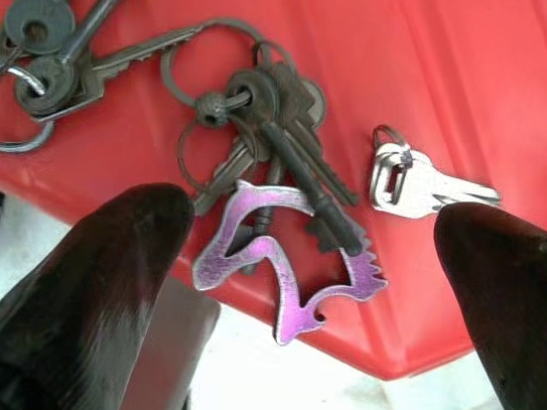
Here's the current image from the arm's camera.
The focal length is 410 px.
Operator: Tell me the distance between the camera and the spot at (311, 275).
Robot: 12.3 cm.
Operator: how far the spot at (366, 309) from the spot at (140, 325)
Robot: 7.8 cm.
Operator: Range to the spot at (531, 394)?
Robot: 6.6 cm.
Operator: What's the depth of the spot at (366, 309) in this frame?
Robot: 13.1 cm.
Operator: Check if the spot at (263, 310) is closer to camera than the spot at (140, 325).
Robot: No.
Operator: What's the depth of the spot at (24, 49) in this frame?
Robot: 10.0 cm.
Operator: Kindly provide the distance between the spot at (51, 72) and the spot at (311, 275).
Robot: 9.0 cm.
